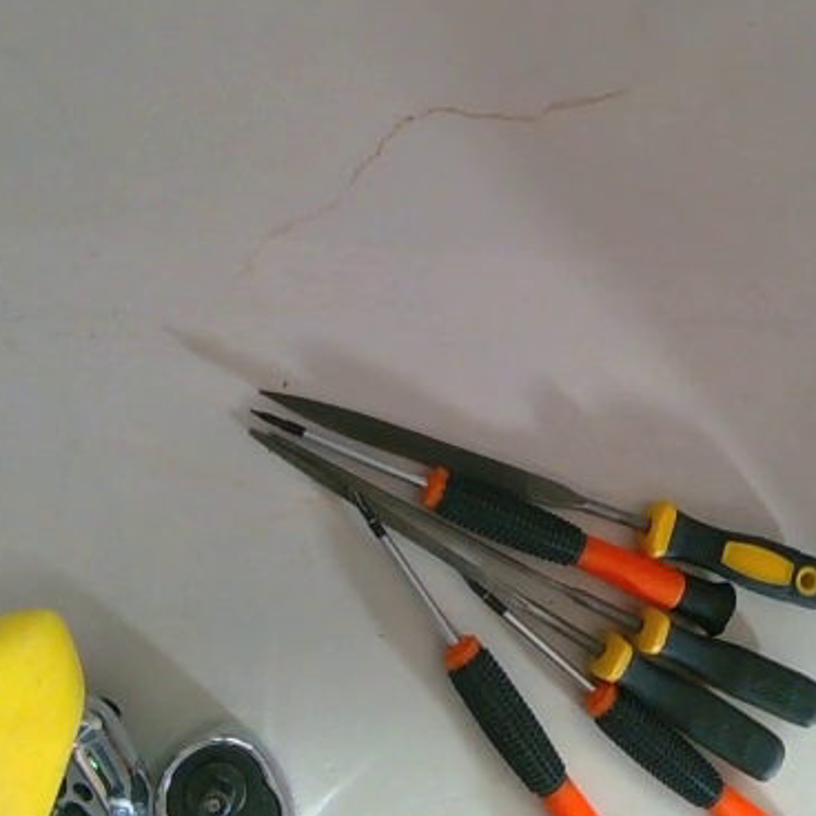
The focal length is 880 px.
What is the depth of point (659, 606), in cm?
24.5
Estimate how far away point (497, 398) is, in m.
0.249
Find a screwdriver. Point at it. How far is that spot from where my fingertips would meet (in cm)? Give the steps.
Where the fingertips would meet: pixel (514, 655), depth ≈ 9.4 cm
Screwdriver: pixel (491, 511), depth ≈ 23.3 cm
Ahead = object depth − fingertip depth = 23.3 − 9.4 = 13.9 cm
Right of the fingertips ≈ -0.4 cm
Down from the fingertips ≈ 1.3 cm
Straight-line distance = √(ahead² + right² + down²) = √(13.9² + (-0.4)² + 1.3²) = 14.0 cm
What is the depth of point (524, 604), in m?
0.239
